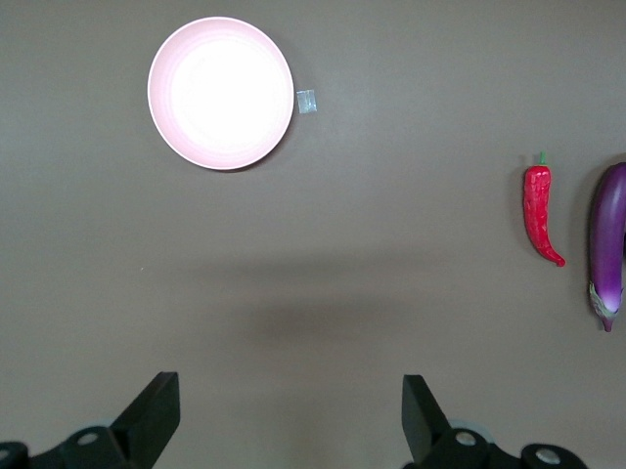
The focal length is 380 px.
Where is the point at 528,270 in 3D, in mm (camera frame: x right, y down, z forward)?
(324, 48, 574)

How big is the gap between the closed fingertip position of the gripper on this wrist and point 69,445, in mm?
85

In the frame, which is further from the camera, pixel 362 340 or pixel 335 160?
pixel 362 340

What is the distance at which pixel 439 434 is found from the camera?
0.113 meters

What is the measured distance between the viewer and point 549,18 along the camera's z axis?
1.689 ft

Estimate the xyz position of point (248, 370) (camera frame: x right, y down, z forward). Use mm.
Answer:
(-107, 211, 603)

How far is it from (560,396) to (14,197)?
90.5 centimetres

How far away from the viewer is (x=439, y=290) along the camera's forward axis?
0.579m

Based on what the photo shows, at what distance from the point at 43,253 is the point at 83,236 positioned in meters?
0.070

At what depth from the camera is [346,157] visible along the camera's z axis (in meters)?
0.548

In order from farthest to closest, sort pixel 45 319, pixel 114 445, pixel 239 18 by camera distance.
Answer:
pixel 45 319, pixel 239 18, pixel 114 445

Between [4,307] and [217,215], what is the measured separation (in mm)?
372

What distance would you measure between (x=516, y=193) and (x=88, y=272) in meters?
0.657

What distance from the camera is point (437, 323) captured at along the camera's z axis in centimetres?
58.8

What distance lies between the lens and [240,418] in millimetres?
617

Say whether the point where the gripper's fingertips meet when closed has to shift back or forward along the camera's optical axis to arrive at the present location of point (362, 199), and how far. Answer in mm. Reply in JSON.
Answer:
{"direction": "forward", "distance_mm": 394}

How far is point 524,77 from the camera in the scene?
528mm

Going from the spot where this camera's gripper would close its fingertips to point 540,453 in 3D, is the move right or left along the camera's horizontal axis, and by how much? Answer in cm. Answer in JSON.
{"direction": "right", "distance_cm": 6.8}

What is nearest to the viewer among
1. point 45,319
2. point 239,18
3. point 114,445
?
point 114,445

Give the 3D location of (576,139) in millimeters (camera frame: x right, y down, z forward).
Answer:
(376, -144, 542)

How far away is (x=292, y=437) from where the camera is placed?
0.622 meters

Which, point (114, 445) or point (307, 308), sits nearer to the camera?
point (114, 445)

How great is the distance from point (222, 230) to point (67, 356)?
329 millimetres

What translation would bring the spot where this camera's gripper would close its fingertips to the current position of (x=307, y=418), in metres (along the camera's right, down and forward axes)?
(-0.003, 0.232, 0.452)

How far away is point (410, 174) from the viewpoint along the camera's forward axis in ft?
1.809

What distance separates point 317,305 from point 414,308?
0.149m

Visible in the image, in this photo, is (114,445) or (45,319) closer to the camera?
(114,445)
